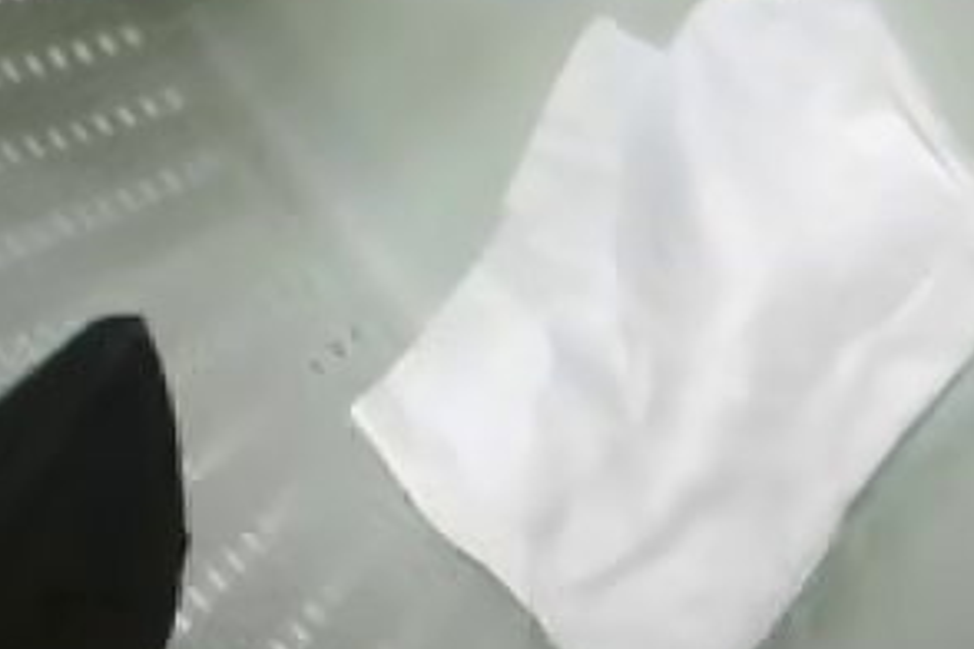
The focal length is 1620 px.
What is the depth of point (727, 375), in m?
0.280
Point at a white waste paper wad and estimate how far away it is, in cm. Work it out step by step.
Location: (753, 259)
Opposite edges: (493, 571), (898, 46)
Size in the image = √((898 − 493)² + (571 − 46)²) = 663 px
Real size ≈ 11.4 cm
Distance from the camera = focal length × real size / size in the image = 1620 × 11.4 / 663 = 27.9 cm
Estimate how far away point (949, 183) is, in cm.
28.2
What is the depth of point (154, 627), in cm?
11.3
